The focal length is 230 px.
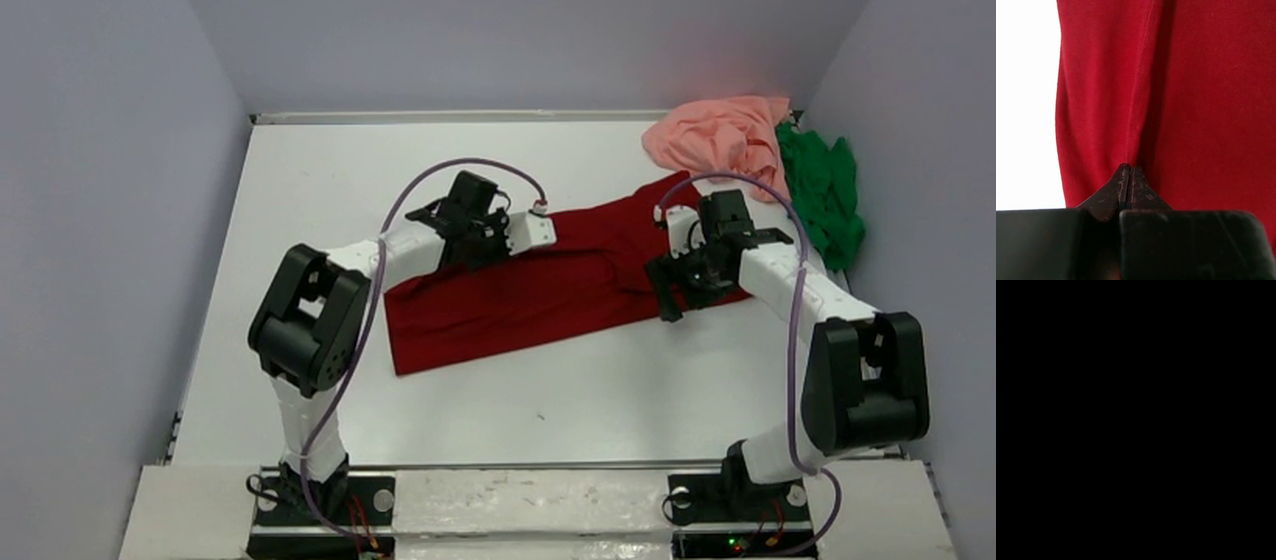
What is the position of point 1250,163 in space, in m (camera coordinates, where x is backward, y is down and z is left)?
(-0.152, 0.016, -0.078)

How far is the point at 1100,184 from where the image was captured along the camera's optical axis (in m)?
0.185

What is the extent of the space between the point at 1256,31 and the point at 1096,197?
130 millimetres

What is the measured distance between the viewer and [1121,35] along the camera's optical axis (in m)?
0.158

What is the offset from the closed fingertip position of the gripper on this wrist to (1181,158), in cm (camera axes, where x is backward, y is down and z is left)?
(-1.5, -0.5, -3.6)

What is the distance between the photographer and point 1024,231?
0.032 meters

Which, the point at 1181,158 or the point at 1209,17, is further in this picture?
the point at 1181,158

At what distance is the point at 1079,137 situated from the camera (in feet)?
0.604

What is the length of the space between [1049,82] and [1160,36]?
0.351 feet

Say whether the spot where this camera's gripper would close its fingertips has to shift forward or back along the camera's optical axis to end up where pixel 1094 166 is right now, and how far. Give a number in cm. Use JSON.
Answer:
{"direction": "forward", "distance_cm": 3.4}

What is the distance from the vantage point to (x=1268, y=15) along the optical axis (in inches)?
5.08

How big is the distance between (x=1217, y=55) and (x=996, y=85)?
0.206 metres

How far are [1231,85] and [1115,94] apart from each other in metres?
0.079

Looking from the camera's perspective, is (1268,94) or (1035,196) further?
(1035,196)

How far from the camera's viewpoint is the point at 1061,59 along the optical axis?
177mm

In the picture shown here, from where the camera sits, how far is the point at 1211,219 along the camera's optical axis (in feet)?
0.107

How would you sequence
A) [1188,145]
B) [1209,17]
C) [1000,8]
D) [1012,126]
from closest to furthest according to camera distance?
[1209,17] → [1188,145] → [1000,8] → [1012,126]

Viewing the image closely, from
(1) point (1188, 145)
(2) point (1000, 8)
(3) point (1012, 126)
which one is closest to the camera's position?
(1) point (1188, 145)

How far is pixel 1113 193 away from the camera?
0.310 ft

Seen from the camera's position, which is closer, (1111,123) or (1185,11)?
(1185,11)

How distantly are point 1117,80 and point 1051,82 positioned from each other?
0.226 ft

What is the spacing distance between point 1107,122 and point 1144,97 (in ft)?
0.117

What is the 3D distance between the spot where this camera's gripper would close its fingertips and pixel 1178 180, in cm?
4.1

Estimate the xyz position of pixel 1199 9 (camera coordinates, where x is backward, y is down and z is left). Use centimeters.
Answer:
(-13.8, -8.0, -3.9)

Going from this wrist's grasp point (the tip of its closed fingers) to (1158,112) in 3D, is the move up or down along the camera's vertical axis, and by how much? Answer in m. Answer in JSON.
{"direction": "up", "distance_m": 0.038}

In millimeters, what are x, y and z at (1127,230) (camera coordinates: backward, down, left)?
(-32, 13, 1)

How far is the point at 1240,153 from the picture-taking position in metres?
0.152
